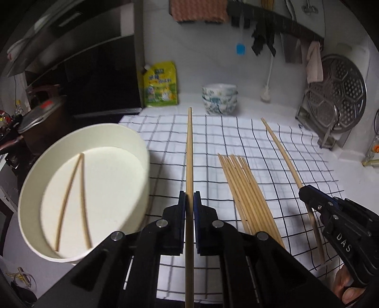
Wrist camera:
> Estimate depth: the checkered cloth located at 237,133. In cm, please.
39
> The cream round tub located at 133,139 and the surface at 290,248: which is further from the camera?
cream round tub located at 133,139
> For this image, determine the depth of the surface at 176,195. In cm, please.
25
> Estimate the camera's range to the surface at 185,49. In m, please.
0.41
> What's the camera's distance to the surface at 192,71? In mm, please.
468
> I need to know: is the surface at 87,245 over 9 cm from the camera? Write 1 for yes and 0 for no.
1
